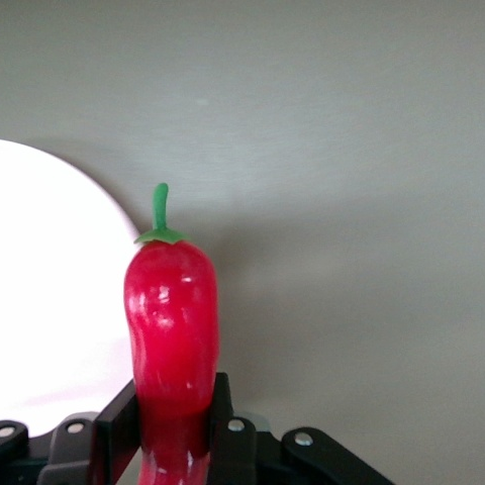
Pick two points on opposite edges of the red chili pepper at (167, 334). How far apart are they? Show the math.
Real size ≈ 2.9 cm
Edges: (131, 336), (219, 332)
Size in the image = sqrt((219 - 131)^2 + (336 - 332)^2) = 88 px
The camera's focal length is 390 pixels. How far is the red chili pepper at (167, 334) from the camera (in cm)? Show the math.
Depth = focal length * real size / size in the image = 390 * 2.9 / 88 = 12.9 cm
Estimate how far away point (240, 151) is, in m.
0.228
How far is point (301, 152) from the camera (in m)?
0.227
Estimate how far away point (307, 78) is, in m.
0.222
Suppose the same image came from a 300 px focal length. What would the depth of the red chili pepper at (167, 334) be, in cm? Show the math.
Depth = focal length * real size / size in the image = 300 * 2.9 / 88 = 9.9 cm
